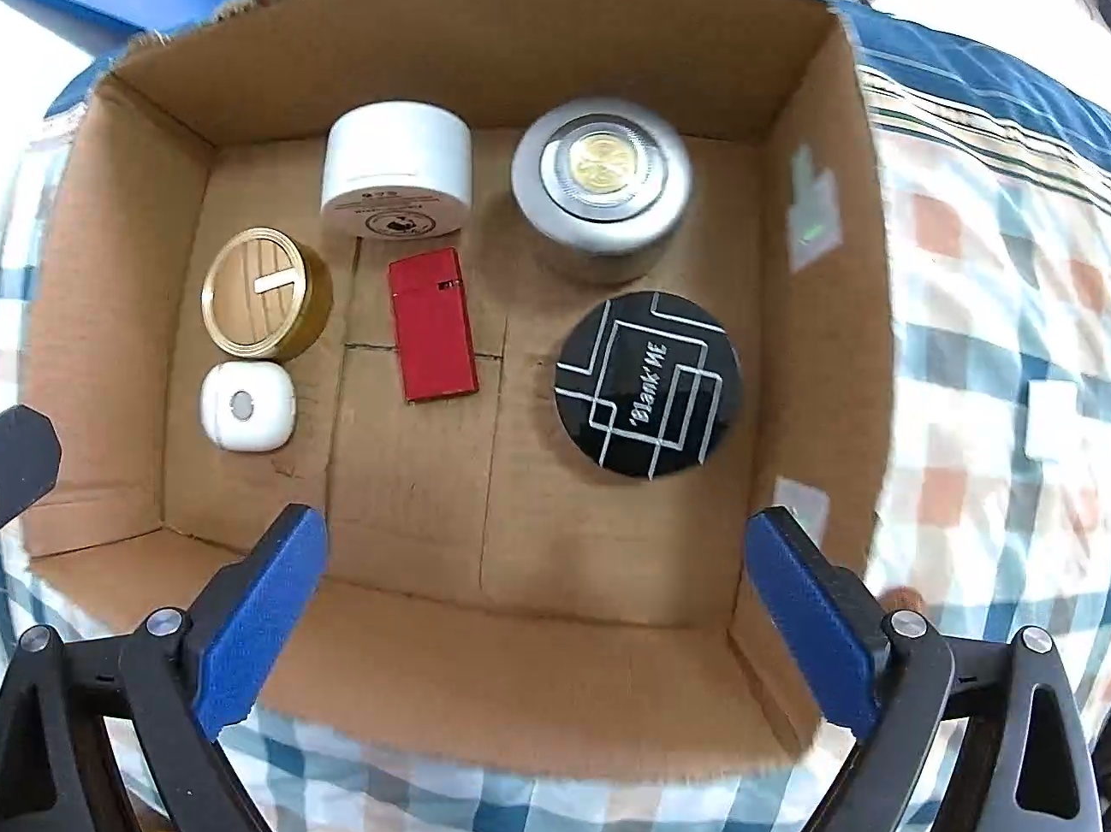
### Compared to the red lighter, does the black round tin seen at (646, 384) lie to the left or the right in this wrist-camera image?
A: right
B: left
A: right

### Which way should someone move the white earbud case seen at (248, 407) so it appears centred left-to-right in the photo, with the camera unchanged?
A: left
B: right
B: right

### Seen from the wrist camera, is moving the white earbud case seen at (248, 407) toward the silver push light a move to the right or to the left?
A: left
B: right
B: right

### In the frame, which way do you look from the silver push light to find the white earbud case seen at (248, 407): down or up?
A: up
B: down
B: down

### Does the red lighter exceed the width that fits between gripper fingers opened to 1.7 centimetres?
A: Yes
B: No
A: Yes

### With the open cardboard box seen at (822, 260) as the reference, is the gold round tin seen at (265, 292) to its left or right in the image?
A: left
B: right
A: left

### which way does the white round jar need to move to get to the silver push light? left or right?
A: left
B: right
B: right

